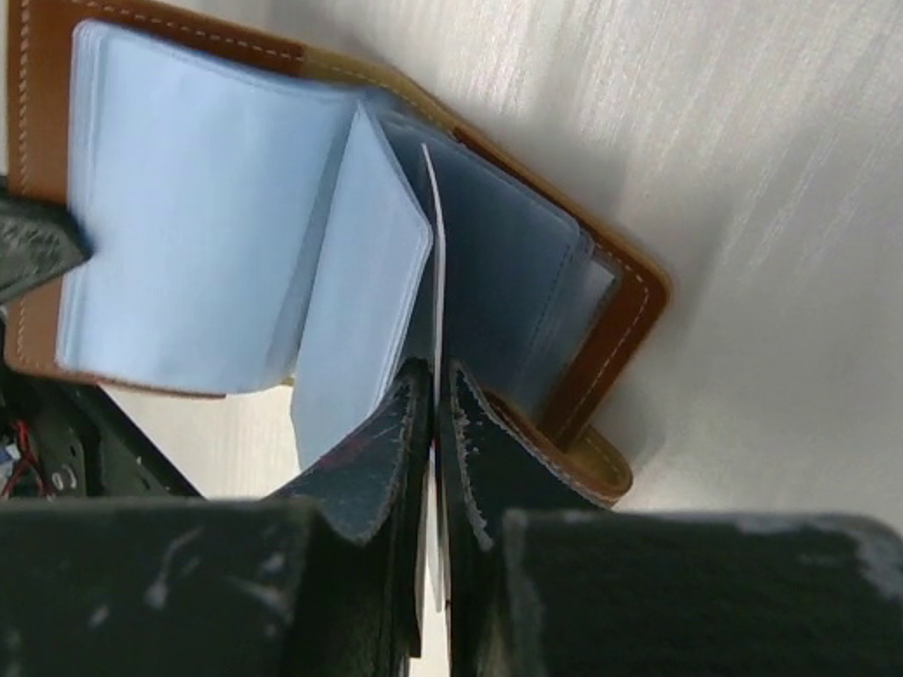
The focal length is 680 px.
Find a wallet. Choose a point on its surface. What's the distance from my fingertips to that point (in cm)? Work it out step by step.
Where the fingertips would meet: pixel (438, 371), depth ≈ 14.9 cm
Wallet: pixel (294, 220), depth ≈ 16.8 cm
Forward = object depth − fingertip depth = 16.8 − 14.9 = 1.9 cm
Right of the fingertips ≈ -3.6 cm
Down from the fingertips ≈ -3.5 cm
Straight-line distance = √(forward² + right² + down²) = √(1.9² + (-3.6)² + (-3.5)²) = 5.4 cm
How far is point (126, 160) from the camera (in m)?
0.15
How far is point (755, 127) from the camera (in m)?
0.11
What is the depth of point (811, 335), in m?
0.12
